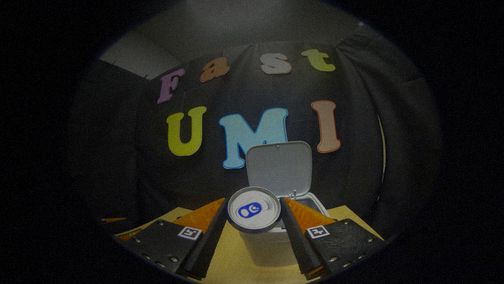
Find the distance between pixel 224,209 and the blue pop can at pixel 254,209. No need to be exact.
About 33 mm.
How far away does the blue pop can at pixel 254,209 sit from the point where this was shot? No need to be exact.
About 120 mm.
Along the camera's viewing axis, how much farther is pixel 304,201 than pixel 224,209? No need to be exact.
About 221 mm.
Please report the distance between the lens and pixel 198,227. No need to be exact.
About 73 mm.
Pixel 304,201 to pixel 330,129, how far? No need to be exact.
About 435 mm.
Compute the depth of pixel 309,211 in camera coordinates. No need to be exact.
About 100 mm.
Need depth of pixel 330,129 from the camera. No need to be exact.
About 552 mm.
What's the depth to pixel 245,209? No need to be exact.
About 120 mm.
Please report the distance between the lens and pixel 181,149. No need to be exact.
About 632 mm.
